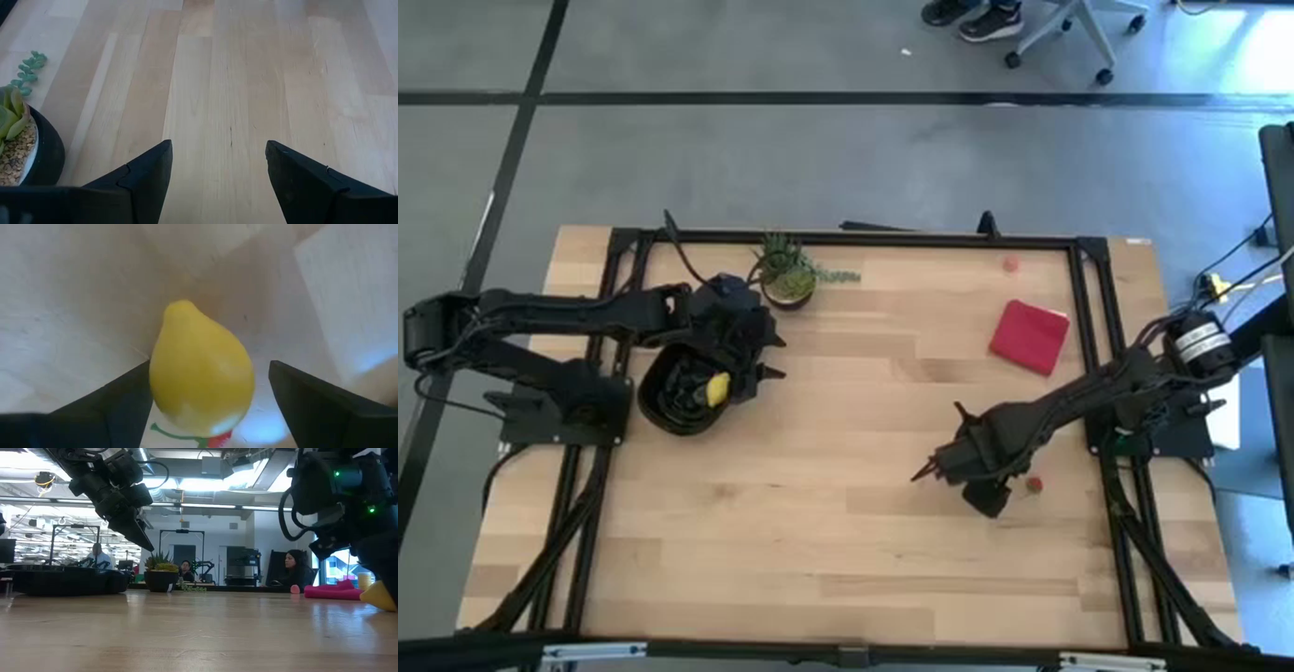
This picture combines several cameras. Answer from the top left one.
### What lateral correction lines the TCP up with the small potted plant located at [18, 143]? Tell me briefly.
Around 14.3 cm to the left.

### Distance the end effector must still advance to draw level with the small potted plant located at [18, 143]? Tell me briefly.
That'd be 3.2 cm.

